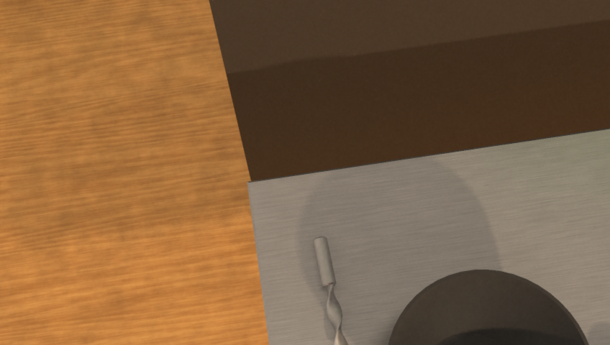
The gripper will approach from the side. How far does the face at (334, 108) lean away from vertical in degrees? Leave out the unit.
0
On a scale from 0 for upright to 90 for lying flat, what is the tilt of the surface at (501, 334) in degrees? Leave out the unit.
34
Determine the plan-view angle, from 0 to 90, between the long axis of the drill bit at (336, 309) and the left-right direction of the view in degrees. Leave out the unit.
79
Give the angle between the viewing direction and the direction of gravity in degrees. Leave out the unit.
20
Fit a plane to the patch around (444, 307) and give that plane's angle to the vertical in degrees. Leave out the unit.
29
